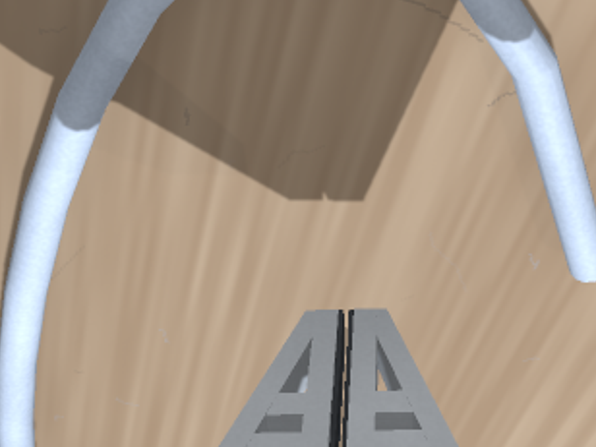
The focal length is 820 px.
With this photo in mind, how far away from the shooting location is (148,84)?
0.408 feet

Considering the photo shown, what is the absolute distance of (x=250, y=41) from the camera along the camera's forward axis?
117 millimetres

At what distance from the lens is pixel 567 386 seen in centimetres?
15.8

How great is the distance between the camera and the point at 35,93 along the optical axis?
0.420 ft

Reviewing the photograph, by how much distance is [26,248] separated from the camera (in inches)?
5.51

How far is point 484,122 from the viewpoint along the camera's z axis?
0.398ft

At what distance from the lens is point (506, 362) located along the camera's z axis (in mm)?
156

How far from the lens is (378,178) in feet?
0.429

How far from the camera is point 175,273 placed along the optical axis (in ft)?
0.492
